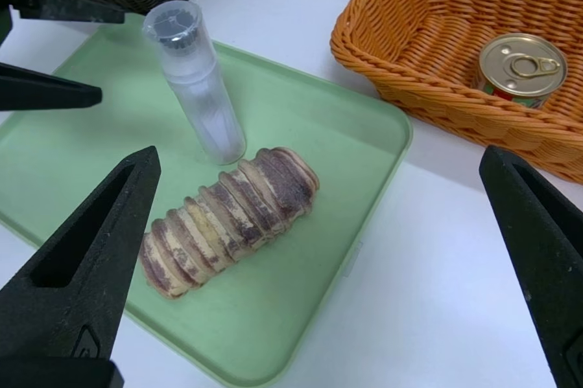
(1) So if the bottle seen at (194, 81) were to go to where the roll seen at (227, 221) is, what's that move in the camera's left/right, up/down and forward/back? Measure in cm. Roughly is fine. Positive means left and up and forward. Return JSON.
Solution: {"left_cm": -2, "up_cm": -10, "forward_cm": 2}
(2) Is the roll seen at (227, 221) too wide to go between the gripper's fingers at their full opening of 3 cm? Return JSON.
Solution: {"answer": true}
